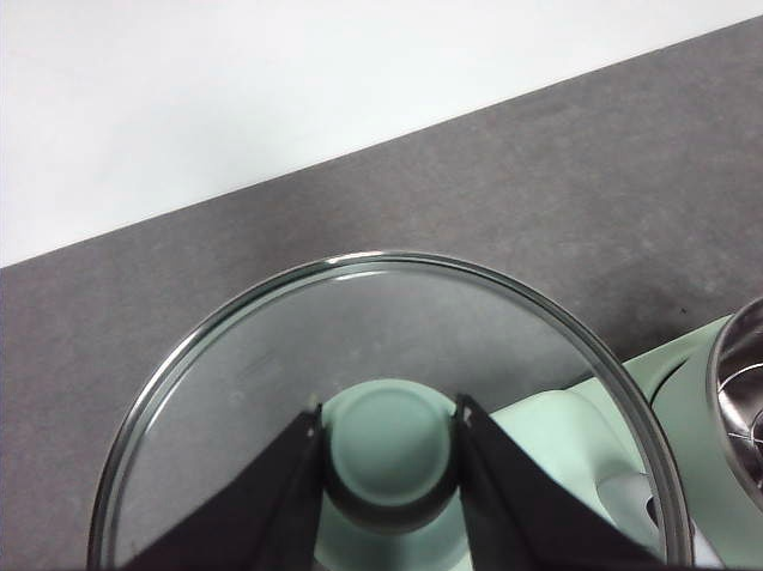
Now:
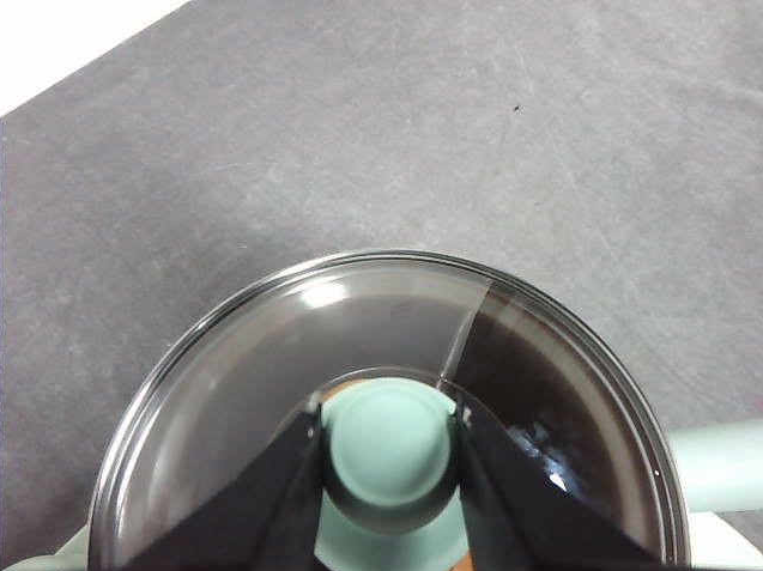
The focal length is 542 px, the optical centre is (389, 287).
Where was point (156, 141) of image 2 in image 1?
[578, 161]
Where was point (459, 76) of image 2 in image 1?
out of view
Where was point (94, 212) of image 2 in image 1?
[531, 197]
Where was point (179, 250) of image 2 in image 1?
[588, 242]
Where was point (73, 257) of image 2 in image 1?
[515, 224]
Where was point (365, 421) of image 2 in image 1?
moved
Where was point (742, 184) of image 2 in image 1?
out of view
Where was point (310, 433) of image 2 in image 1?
on the gripper
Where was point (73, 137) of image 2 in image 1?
[520, 141]
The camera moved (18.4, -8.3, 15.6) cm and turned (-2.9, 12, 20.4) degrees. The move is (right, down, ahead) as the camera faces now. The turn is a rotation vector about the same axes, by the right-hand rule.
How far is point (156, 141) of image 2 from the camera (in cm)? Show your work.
Match in image 1: (578, 161)
Lens distortion: small
Corrected for the turn = (578, 161) rotated by (2.9, -12, -20.4) degrees = (404, 101)
Parallax in x = 404 - 156 = 248 px
Pixels from centre = 404 - 389 = 15 px
Depth = (focal length * move right - pixels from centre * move ahead) / parallax = (542 * 18.4 - 15 * 15.6) / 248 = (9972.8 - 234) / 248 = 9738.8 / 248 = 39.3 cm
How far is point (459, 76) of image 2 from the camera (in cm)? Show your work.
Match in image 1: out of view, so can't triangulate
Depth: about 43.4 cm
